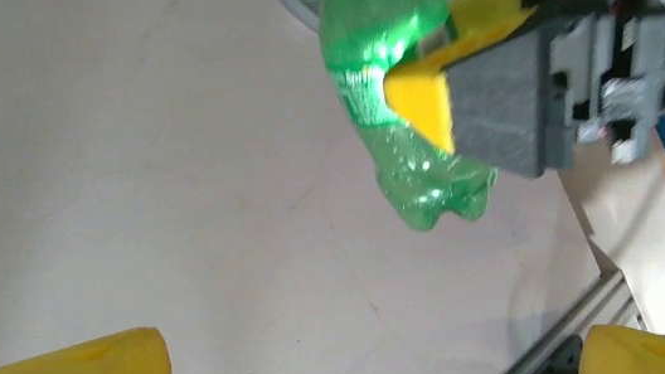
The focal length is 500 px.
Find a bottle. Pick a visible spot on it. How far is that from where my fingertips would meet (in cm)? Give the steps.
Where the fingertips would meet: at (374, 352), depth ≈ 9.4 cm
Bottle: at (383, 18), depth ≈ 19.3 cm
Forward = object depth - fingertip depth = 19.3 - 9.4 = 9.9 cm
Right of the fingertips ≈ 0.5 cm
Down from the fingertips ≈ -9.3 cm
Distance = √(forward² + right² + down²) = √(9.9² + 0.5² + (-9.3)²) = 13.6 cm
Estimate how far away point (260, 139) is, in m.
0.387
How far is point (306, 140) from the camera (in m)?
0.419
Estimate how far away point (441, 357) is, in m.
0.436
